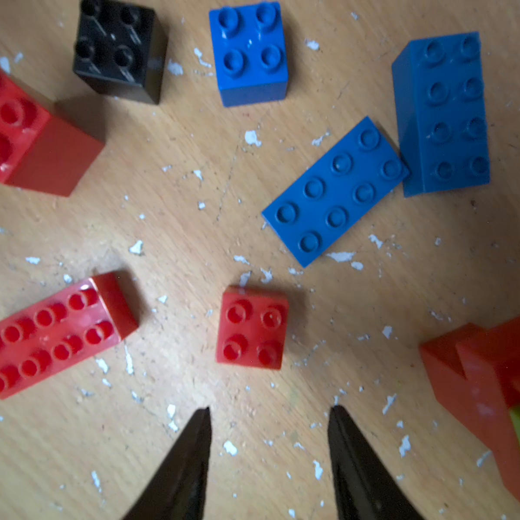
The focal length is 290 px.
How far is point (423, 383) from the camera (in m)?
0.159
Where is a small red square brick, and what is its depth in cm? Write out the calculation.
Pixel: (251, 327)
Edge pixels: (219, 323), (286, 331)
Apparent size = √((286 − 219)² + (331 − 323)²) = 67 px
Physical size ≈ 3.1 cm
Distance = focal length × physical size ÷ apparent size = 290 × 3.1 ÷ 67 = 13.4 cm
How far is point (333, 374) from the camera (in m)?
0.157
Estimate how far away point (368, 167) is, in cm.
13.1
